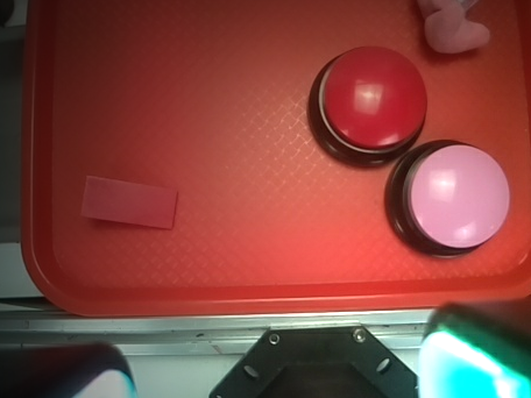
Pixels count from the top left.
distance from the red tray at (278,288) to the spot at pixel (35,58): 26 cm
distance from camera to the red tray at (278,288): 28 cm
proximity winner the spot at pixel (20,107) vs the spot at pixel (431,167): the spot at pixel (431,167)
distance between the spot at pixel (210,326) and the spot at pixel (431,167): 20 cm
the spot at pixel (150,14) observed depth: 31 cm
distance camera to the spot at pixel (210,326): 28 cm
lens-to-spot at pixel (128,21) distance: 31 cm
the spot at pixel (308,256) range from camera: 29 cm
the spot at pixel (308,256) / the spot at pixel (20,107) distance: 26 cm
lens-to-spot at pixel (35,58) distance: 30 cm
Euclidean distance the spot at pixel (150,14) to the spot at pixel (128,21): 2 cm
